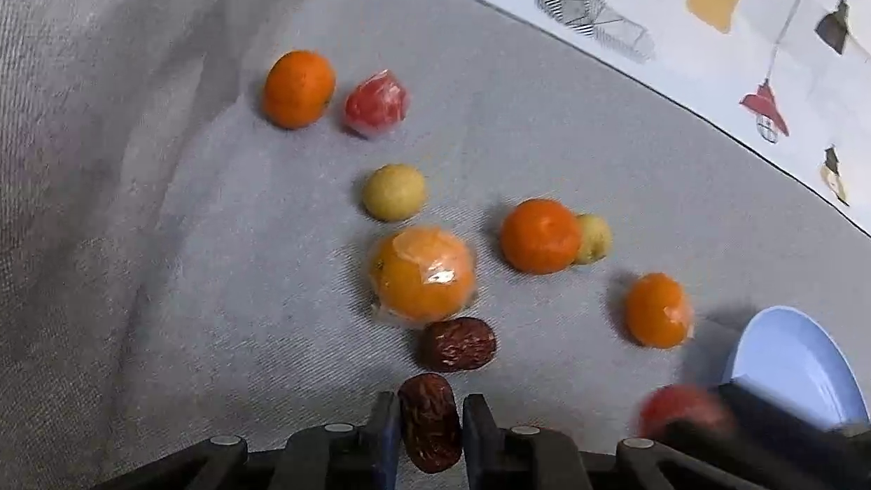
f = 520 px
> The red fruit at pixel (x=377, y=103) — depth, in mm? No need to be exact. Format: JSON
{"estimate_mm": 236}
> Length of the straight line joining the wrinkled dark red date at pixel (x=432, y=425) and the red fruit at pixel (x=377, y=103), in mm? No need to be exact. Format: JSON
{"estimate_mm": 158}
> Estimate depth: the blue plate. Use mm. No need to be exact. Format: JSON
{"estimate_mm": 295}
